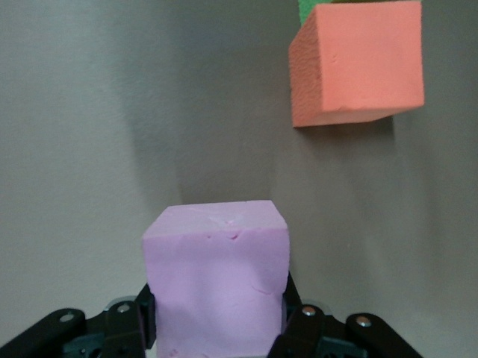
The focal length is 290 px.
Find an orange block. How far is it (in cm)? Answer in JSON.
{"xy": [355, 52], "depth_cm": 16.0}
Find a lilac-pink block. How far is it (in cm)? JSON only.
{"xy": [216, 257], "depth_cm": 12.0}
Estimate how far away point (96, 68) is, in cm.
19.6
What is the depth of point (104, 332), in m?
0.102
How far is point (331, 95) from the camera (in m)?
0.161
